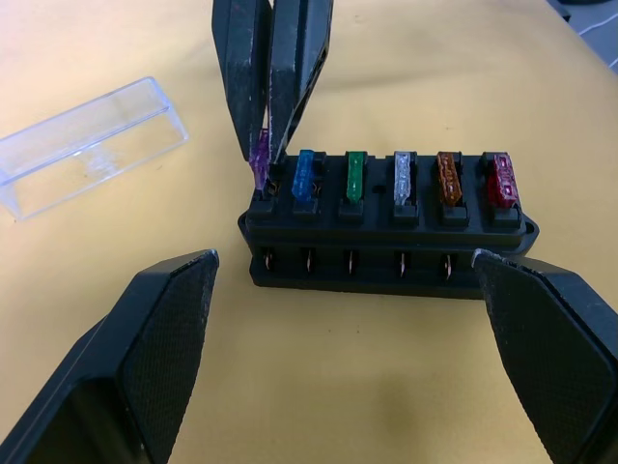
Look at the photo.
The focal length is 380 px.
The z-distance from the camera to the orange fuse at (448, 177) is 0.125 m.
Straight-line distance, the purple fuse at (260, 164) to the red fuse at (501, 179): 0.080 m.
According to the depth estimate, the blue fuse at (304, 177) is 0.129 m from the camera.
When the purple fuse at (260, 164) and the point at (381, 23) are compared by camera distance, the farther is the point at (381, 23).
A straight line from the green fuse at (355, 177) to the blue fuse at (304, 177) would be 0.017 m long.
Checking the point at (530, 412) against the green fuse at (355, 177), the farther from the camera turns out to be the green fuse at (355, 177).
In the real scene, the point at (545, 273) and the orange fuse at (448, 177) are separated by 0.057 m, point to point.
